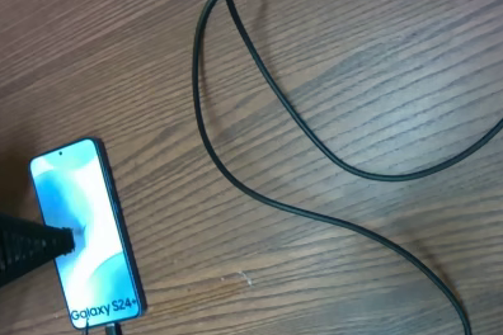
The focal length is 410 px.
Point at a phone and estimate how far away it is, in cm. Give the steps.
Position in the image: (70, 170)
Edge pixels: (64, 146), (110, 321)
Span in the image = √((110 - 64)² + (321 - 146)²) = 181 px
True span ≈ 15.6 cm
Distance from the camera = focal length × true span / span in the image = 410 × 15.6 / 181 = 35.3 cm
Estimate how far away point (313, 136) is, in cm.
30.8
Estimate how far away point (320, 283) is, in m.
0.318
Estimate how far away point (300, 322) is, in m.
0.324
